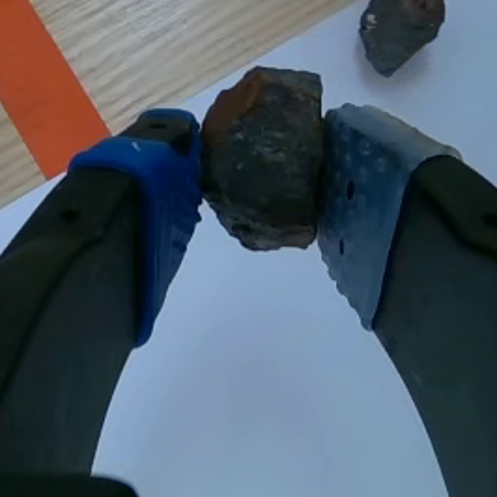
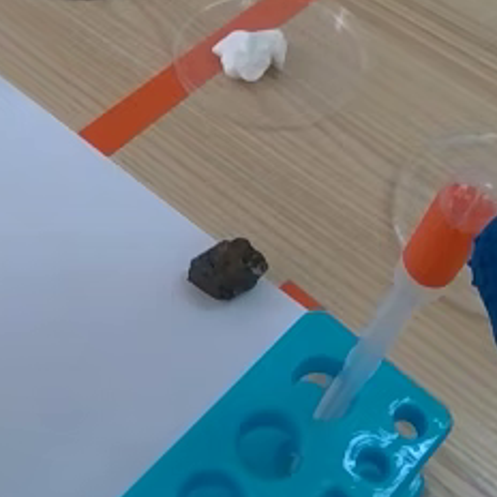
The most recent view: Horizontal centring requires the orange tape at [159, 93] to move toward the right.
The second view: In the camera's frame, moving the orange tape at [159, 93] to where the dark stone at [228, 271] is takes 31mm to the right, 77mm down and 77mm back.
